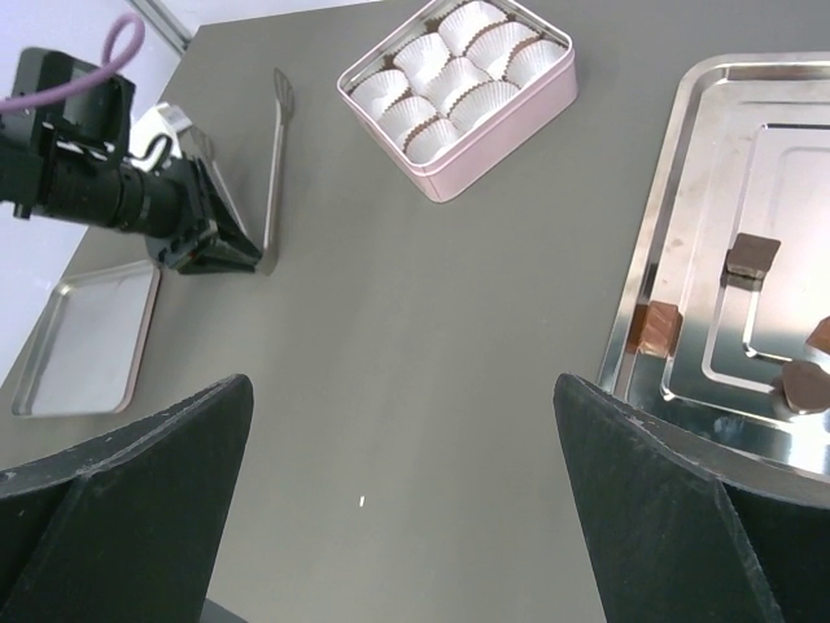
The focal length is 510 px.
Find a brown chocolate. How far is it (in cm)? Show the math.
Position in the image: (750, 256)
Endpoints: (747, 277), (756, 237)
Span in pixels = √((756 − 747)² + (277 − 237)²) = 41 px
True span ≈ 3.0 cm
Depth = focal length × true span ÷ span in pixels = 510 × 3.0 ÷ 41 = 37.3 cm
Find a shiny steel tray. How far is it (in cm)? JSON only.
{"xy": [745, 158], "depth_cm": 40.3}
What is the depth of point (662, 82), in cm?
45.8
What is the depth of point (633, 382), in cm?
36.8
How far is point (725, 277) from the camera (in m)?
0.37
